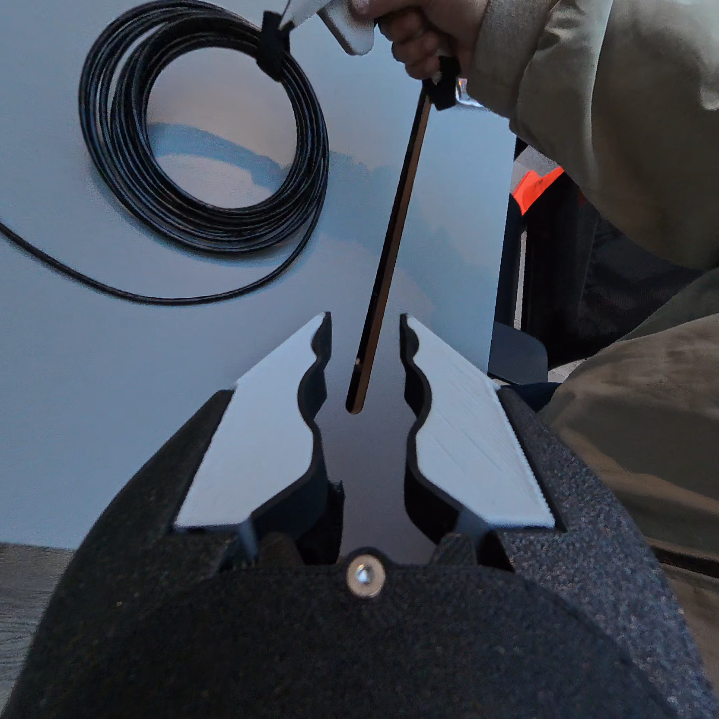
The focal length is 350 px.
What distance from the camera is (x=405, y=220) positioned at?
0.45 meters

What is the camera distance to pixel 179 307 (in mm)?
334

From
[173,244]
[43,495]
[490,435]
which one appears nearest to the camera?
[490,435]

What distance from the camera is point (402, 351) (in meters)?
0.14

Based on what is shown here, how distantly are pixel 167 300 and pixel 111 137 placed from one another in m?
0.15

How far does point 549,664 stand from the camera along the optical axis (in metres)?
0.04

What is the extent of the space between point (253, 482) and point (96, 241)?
352 mm

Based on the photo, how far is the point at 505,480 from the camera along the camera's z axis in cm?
7.0

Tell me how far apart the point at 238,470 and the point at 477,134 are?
61.9 cm

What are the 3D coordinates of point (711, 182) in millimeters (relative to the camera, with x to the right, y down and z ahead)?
(235, -118, 221)

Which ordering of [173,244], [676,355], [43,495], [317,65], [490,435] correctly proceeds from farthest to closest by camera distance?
[317,65] > [173,244] > [43,495] > [676,355] > [490,435]

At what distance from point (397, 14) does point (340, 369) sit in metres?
0.33

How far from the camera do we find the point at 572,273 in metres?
0.69

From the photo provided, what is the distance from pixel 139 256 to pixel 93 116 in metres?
0.12

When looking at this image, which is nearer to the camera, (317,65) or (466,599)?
(466,599)

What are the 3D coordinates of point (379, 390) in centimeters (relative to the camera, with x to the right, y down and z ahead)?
(2.3, 3.4, 39.2)

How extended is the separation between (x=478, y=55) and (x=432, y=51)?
0.05 meters

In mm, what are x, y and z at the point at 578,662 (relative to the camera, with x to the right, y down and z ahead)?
(27, 38, 44)

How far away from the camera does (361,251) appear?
41.5 cm

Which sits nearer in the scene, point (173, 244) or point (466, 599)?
point (466, 599)

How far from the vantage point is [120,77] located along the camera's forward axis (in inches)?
12.01

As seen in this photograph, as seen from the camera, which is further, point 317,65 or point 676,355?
point 317,65

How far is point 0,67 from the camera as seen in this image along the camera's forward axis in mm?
313
